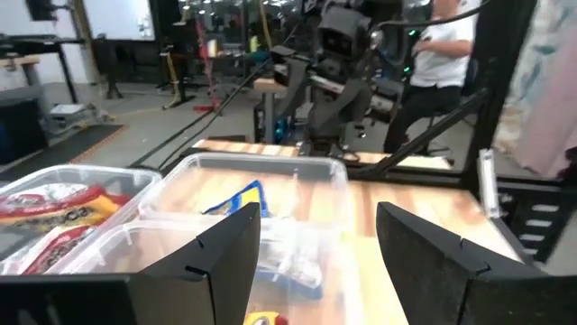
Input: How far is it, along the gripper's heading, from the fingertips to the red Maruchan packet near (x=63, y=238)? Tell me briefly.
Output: The approach-axis offset between the TCP and the red Maruchan packet near (x=63, y=238) is 16.1 centimeters.
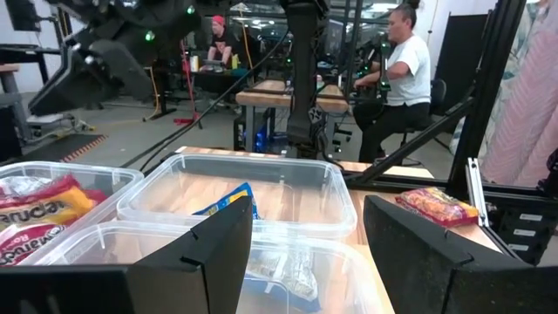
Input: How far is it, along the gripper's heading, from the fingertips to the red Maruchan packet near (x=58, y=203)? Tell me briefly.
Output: The approach-axis offset between the TCP and the red Maruchan packet near (x=58, y=203) is 15.1 centimeters.
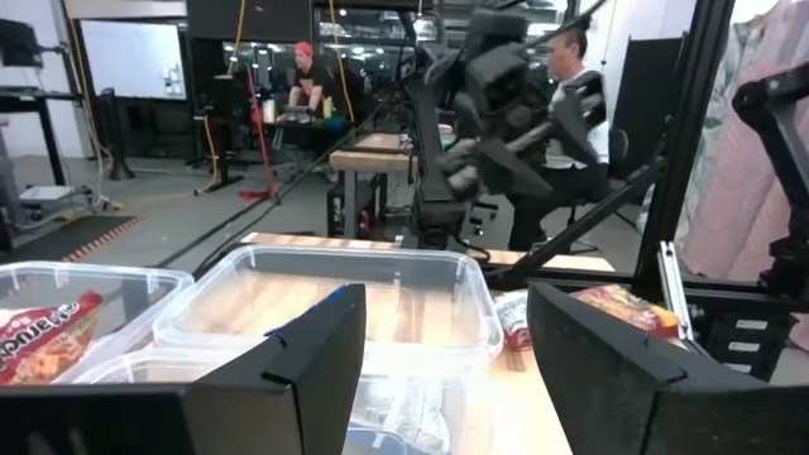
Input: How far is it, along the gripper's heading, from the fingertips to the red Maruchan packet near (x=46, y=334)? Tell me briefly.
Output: The approach-axis offset between the TCP and the red Maruchan packet near (x=46, y=334) is 13.3 centimeters.
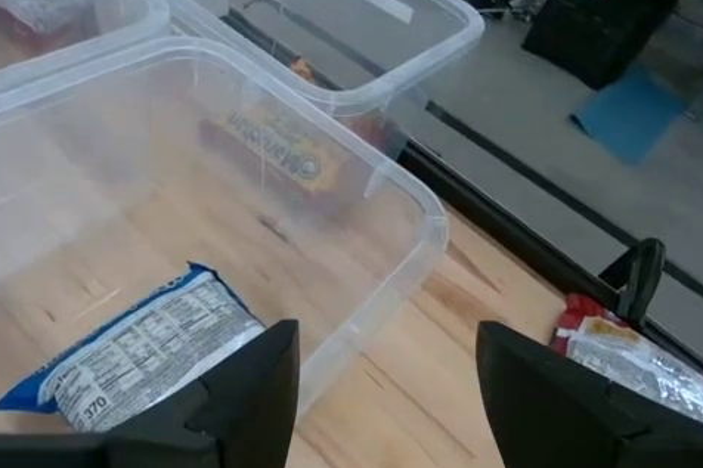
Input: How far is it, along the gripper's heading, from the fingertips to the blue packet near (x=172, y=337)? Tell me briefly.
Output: The approach-axis offset between the TCP and the blue packet near (x=172, y=337) is 12.3 centimeters.
